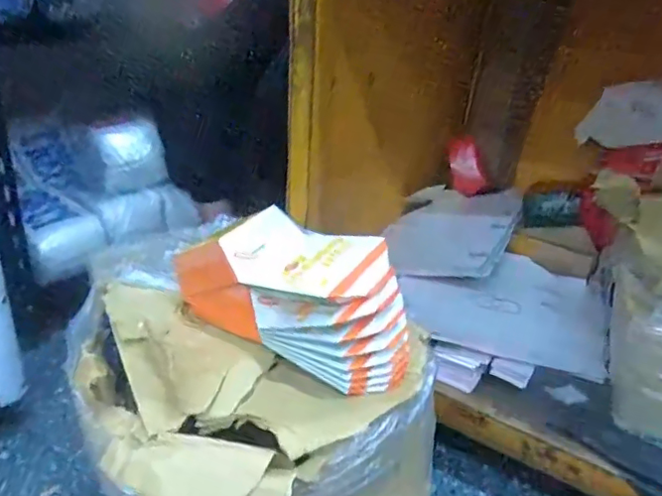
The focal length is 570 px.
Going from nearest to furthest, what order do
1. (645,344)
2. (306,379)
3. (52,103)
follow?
(306,379), (645,344), (52,103)

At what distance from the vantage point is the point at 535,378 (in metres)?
0.816

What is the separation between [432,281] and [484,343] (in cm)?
13.8

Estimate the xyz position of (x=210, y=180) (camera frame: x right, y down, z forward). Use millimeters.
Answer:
(-256, -145, 1197)

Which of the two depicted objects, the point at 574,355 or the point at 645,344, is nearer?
the point at 645,344

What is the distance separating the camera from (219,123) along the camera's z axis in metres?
1.219

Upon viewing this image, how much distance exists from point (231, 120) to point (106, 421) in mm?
836

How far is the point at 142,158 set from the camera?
1116 millimetres

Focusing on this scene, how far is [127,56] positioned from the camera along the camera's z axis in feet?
3.630

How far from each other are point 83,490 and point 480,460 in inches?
23.40

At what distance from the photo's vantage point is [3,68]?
35.23 inches

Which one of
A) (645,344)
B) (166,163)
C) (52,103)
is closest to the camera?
(645,344)

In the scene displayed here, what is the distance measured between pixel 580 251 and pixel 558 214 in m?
0.080

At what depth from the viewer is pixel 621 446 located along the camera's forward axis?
77.3 centimetres

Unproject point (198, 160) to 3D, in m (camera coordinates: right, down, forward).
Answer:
(-0.282, -0.187, 1.197)

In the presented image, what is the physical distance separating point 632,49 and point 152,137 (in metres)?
0.954

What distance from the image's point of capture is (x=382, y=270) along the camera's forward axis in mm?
520

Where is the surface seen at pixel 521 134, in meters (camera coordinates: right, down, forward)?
(0.402, -0.240, 1.213)

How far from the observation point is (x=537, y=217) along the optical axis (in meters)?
1.103

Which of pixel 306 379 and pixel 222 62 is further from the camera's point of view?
pixel 222 62

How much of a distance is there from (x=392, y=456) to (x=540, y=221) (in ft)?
2.282

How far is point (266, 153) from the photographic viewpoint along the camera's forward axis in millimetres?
1256

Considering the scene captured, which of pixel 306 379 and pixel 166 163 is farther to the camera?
pixel 166 163
